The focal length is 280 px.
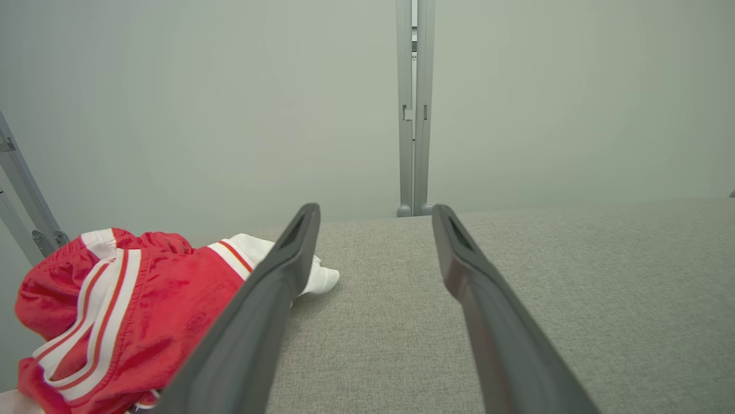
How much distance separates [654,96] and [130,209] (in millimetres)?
1394

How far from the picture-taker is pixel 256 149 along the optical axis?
698 mm

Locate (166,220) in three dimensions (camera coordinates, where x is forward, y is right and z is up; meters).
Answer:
(0.778, -0.562, -0.064)

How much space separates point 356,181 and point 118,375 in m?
0.598

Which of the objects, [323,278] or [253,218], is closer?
[323,278]

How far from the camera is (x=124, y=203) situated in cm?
75.3

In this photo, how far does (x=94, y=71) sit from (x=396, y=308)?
33.09 inches

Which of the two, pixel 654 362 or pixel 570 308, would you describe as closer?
pixel 654 362

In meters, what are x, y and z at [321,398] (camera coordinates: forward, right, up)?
(0.203, -0.033, -0.148)

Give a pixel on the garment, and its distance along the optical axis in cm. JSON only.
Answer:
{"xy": [120, 310], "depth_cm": 18.3}

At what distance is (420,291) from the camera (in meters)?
0.289

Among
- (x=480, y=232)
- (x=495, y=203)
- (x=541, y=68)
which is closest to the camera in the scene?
(x=480, y=232)

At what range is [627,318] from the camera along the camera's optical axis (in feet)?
0.789

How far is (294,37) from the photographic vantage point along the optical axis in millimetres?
598

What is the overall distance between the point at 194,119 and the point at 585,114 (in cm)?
94.4

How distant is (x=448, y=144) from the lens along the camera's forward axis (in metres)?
0.698

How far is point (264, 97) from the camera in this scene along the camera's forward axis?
64.8 cm

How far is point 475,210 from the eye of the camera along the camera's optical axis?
771mm
